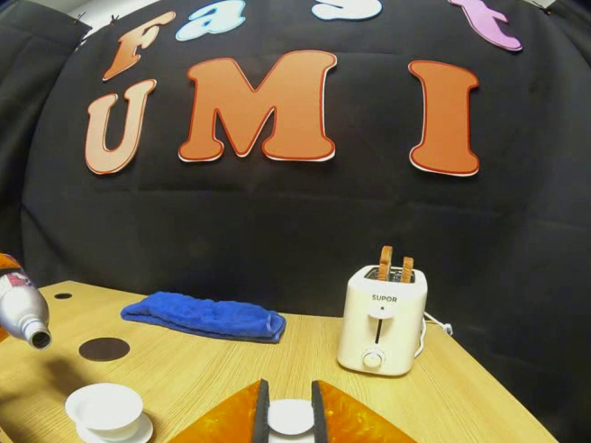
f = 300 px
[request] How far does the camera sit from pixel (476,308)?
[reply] Close to 50.1 cm.
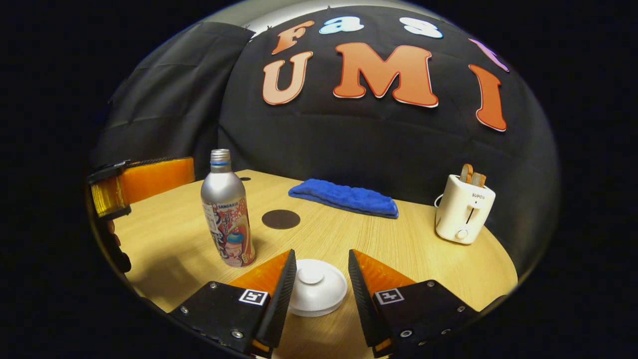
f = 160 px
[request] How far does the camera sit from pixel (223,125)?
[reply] Close to 75.7 cm.
